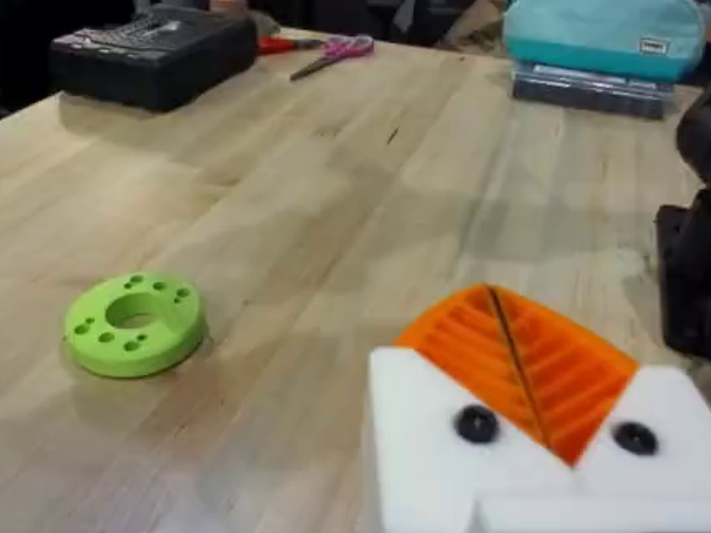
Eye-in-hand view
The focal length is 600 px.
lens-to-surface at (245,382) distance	0.38 metres
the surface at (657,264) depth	0.50 metres
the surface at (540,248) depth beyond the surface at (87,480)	0.20 metres
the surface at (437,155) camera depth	0.65 metres
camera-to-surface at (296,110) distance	0.74 metres
